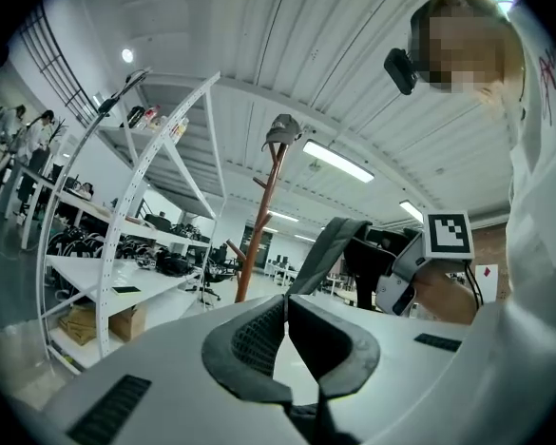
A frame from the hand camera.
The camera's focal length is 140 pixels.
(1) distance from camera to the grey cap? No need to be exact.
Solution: Estimated at 0.5 m.
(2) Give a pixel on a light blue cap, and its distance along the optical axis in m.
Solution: I can't see the light blue cap here.
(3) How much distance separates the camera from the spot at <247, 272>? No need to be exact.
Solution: It's 0.5 m away.
